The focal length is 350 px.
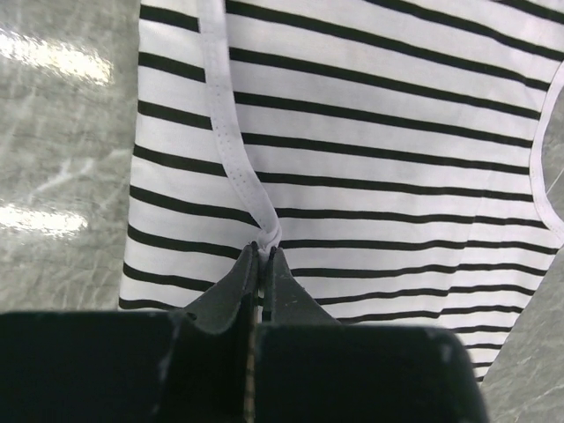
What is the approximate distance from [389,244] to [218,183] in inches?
4.46

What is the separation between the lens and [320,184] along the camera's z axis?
186 millimetres

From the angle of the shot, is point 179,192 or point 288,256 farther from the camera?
point 288,256

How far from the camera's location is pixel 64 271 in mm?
160

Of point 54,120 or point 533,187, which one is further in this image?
point 533,187

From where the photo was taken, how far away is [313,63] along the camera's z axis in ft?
0.537

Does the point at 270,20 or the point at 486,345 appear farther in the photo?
the point at 486,345

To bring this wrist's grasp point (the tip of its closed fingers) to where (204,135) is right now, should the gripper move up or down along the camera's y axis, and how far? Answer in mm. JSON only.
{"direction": "up", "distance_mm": 54}

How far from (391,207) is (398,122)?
0.162 feet

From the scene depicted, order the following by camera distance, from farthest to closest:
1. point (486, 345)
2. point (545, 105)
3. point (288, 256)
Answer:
point (486, 345) > point (545, 105) > point (288, 256)

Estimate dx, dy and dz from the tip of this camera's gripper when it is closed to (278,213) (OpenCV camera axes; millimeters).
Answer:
(5, -18, 35)

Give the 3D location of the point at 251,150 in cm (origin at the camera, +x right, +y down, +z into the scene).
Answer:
(-1.4, -3.1, 16.9)

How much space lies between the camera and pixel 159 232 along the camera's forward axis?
16.6cm

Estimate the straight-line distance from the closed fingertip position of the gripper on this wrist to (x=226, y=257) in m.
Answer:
0.040

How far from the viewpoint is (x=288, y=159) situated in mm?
176

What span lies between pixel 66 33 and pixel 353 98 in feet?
0.421

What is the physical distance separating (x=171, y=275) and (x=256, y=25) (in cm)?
12.5

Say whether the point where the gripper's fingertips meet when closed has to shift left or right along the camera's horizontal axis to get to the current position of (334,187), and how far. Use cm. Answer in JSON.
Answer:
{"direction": "right", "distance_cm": 3.5}

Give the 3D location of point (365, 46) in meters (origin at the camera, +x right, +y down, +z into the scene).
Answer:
(0.042, -0.083, 0.169)

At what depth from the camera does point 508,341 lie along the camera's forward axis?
11.92 inches

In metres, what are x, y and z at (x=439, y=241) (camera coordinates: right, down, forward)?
(0.105, 0.019, 0.228)

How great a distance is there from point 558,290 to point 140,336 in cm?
37.8

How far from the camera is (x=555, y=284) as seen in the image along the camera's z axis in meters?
0.297

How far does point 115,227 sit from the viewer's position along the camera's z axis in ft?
0.527

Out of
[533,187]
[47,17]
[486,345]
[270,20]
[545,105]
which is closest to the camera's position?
[47,17]

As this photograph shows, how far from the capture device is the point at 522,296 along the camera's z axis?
0.924ft

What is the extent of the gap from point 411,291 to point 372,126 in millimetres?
119
